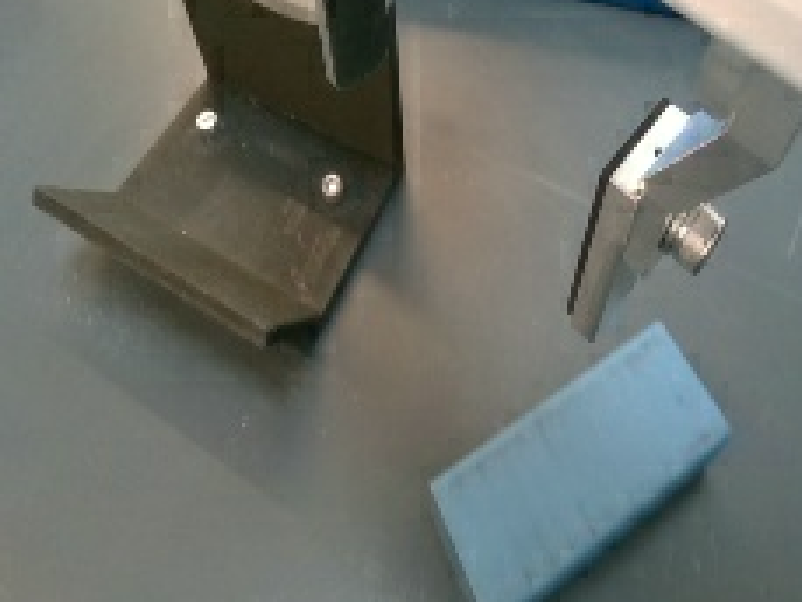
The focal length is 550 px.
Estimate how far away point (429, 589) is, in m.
0.192
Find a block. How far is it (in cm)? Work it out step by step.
Location: (548, 498)
Opposite edges: (456, 566), (704, 389)
Span in the image = √((704 - 456)² + (566 - 389)²) = 305 px
Physical span ≈ 10.0 cm
Depth = focal length · physical span / span in the image = 550 · 10.0 / 305 = 18.0 cm
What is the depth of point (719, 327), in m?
0.236
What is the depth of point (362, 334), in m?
0.236
